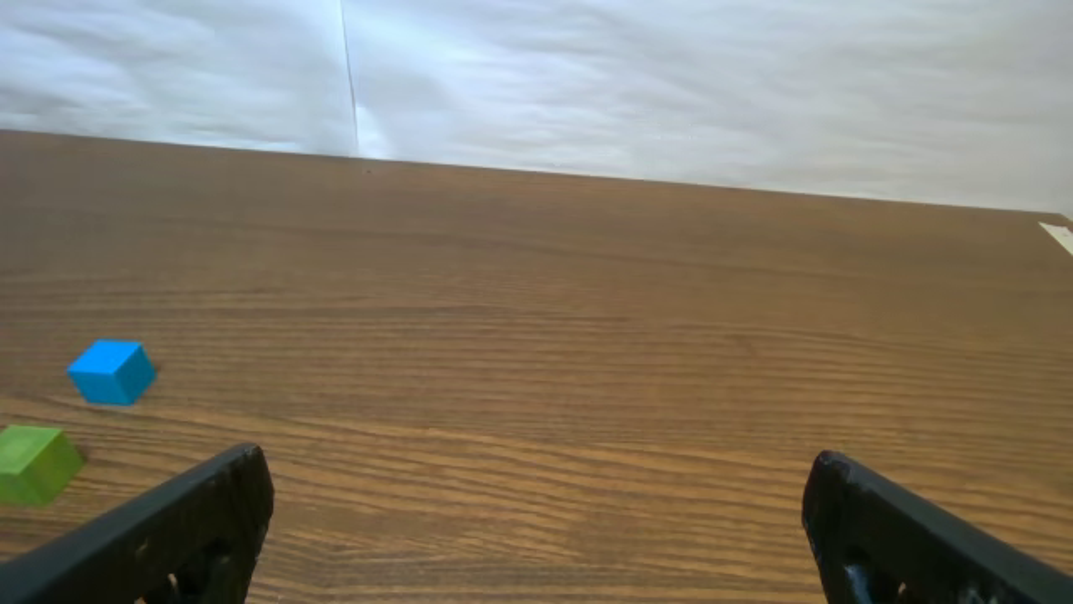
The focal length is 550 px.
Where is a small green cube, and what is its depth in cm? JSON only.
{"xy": [39, 453], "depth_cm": 26.0}
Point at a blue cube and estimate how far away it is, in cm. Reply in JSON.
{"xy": [113, 374], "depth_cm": 30.5}
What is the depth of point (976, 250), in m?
0.522
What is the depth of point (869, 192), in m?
0.606
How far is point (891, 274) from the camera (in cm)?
47.9
